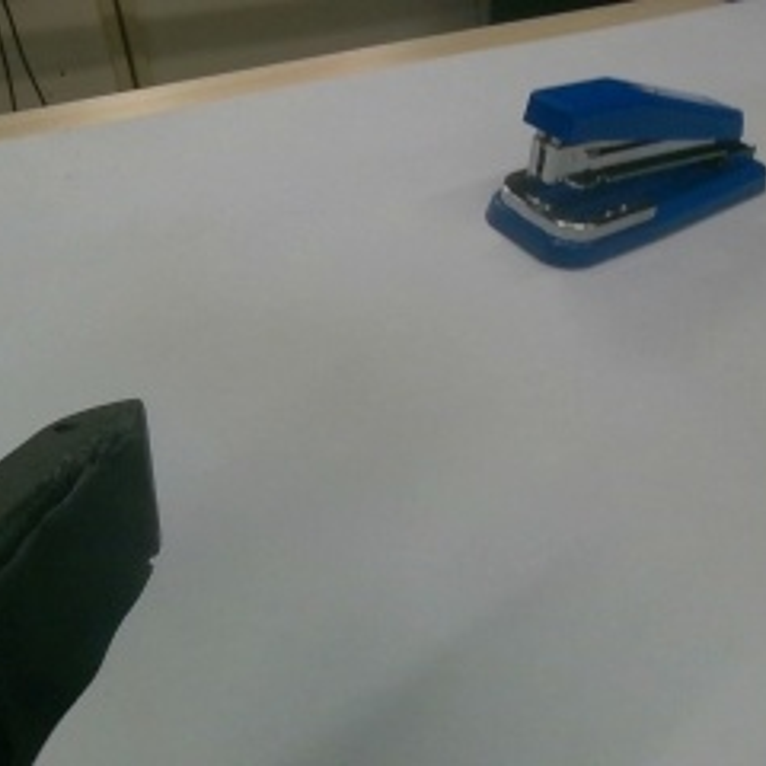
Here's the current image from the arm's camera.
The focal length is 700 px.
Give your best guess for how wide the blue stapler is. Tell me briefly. 6.6 cm, roughly.
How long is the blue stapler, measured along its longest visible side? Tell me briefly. 11.6 cm, roughly.
